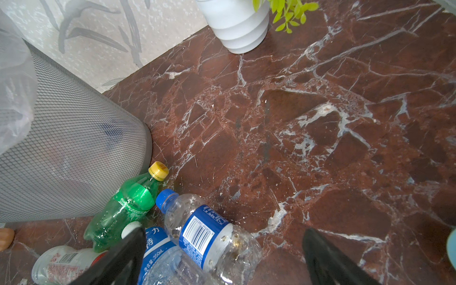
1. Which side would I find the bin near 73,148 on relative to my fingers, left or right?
Left.
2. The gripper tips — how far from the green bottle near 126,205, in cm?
21.5 centimetres.
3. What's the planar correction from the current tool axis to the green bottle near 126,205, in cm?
14.5 centimetres left; 10.2 centimetres down.
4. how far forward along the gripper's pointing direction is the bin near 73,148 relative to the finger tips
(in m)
0.140 metres.
